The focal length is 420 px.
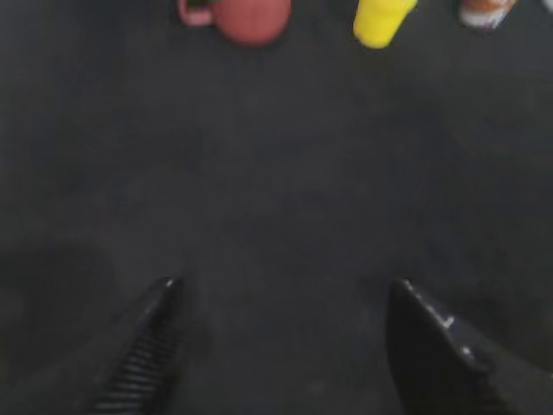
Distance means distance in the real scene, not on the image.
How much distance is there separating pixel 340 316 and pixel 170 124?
0.772 feet

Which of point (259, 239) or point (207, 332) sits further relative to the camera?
point (259, 239)

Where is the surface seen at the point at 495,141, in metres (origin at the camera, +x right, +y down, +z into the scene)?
(0.234, -0.055, 0.458)

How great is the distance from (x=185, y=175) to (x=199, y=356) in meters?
0.157

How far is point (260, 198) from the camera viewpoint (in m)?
0.387

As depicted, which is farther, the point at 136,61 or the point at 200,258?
the point at 136,61

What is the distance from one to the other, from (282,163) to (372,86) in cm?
14.8

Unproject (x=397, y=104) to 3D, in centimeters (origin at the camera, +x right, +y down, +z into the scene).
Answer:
(13.2, -9.6, 46.3)

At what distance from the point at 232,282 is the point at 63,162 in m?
0.184

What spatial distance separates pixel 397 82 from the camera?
18.82 inches

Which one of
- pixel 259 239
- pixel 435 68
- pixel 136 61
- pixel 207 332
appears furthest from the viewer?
pixel 435 68

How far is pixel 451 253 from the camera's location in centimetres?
38.8

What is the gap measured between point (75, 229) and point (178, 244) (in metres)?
0.084

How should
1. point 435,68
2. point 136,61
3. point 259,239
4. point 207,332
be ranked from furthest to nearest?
point 435,68, point 136,61, point 259,239, point 207,332

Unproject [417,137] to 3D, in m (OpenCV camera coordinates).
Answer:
(0.147, -0.057, 0.445)

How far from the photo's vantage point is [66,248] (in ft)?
1.125

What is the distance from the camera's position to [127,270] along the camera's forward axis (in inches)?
13.44

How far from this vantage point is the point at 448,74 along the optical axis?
1.627 feet

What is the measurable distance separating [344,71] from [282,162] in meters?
0.143

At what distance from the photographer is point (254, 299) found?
0.344 m

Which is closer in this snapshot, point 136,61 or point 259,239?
point 259,239

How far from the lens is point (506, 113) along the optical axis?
1.572 feet

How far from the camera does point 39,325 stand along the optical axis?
0.315 metres
